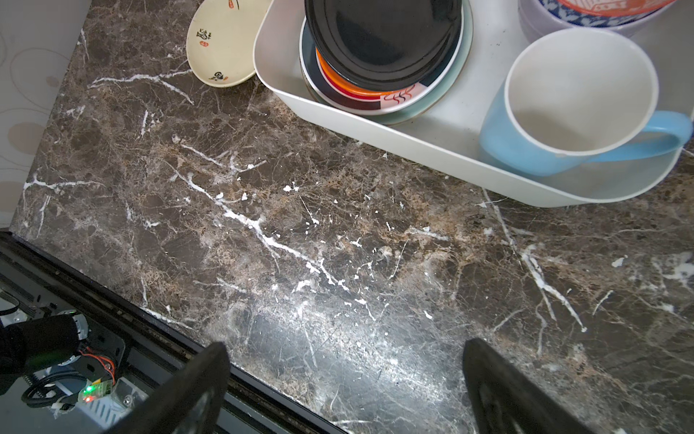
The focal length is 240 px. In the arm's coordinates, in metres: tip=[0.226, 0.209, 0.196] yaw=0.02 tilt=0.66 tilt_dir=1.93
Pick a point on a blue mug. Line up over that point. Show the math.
Blue mug: at (574, 103)
Where the gripper would land: (386, 287)
Error right in the image ≈ 0.158 m
Error up in the image ≈ 0.145 m
Image right, in the arm's axes = (cos(yaw), sin(yaw)) = (cos(0.02), sin(0.02)) = (1.000, 0.020)
Image up, in the arm's axes = (-sin(yaw), cos(yaw)) = (-0.020, 1.000)
Move = error right × image right + error up × image up = 0.158 × (1.000, 0.020) + 0.145 × (-0.020, 1.000) = (0.155, 0.148) m
Target = tip + move = (0.226, 0.209) + (0.155, 0.148) = (0.381, 0.357) m
Distance to move = √(0.155² + 0.148²) = 0.214 m
Lined up to begin with (within 0.02 m)? 0.214 ≥ 0.02, so no
